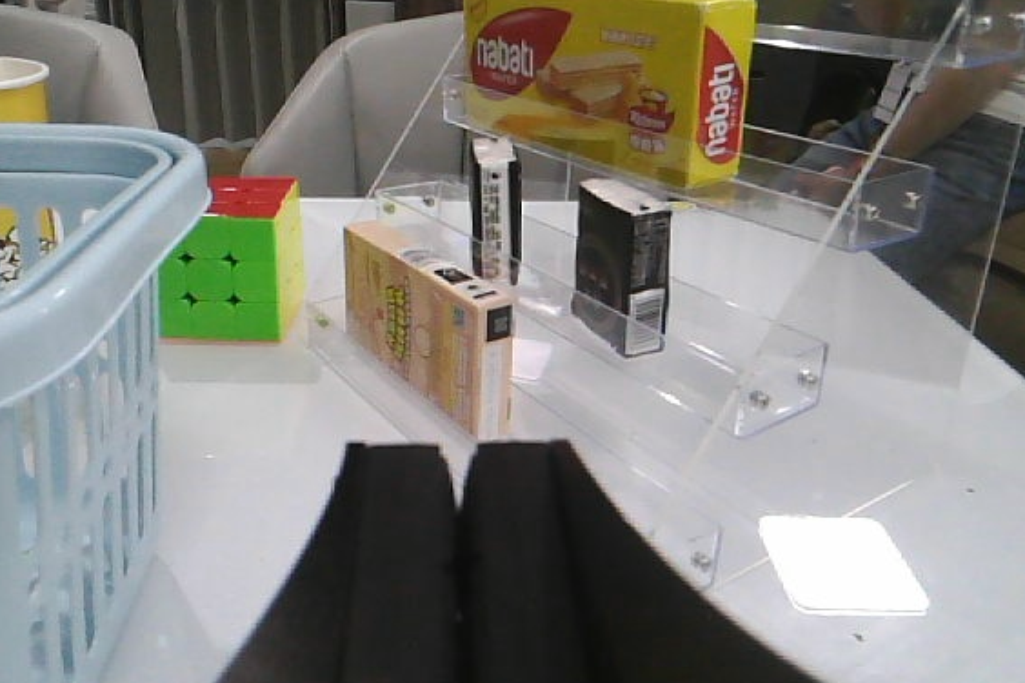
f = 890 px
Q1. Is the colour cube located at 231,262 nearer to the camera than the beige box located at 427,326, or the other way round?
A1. It looks like the beige box is nearer.

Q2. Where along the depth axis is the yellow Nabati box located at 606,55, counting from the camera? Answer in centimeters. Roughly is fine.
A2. That's 47 centimeters.

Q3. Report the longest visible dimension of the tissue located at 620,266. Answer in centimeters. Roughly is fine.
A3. Somewhere around 8 centimeters.

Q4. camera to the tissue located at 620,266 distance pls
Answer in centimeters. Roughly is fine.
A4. 41 centimeters or so.

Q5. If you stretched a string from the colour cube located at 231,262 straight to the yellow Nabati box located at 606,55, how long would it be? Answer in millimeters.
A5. Straight line: 270 millimeters.

